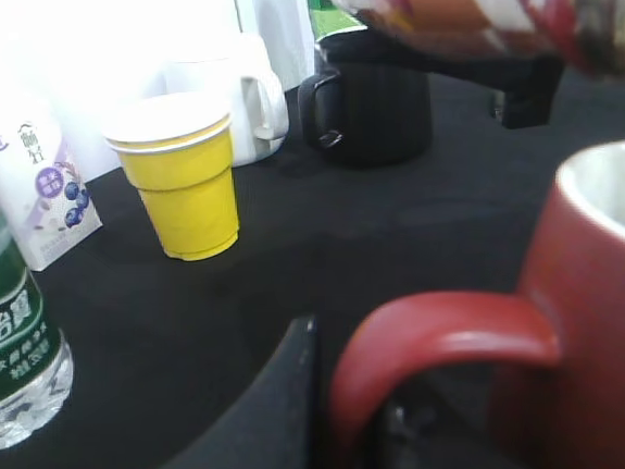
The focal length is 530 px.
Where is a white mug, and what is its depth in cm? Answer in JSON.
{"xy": [238, 91], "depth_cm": 40.8}
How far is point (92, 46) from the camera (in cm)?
42.5
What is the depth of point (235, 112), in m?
0.41
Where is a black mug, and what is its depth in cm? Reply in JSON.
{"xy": [376, 113], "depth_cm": 38.2}
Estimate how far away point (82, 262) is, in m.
0.33
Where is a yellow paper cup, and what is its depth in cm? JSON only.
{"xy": [184, 176], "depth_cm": 28.9}
